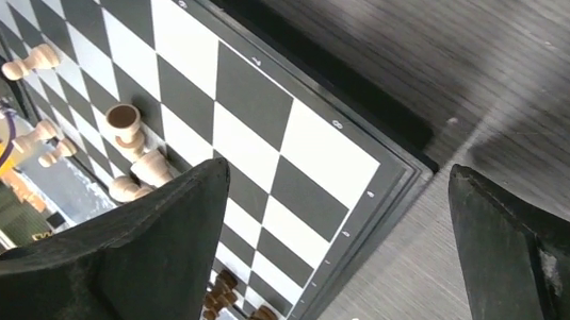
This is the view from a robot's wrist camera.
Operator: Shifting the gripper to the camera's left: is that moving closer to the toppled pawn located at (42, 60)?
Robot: yes
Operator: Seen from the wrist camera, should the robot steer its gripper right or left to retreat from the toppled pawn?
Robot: right
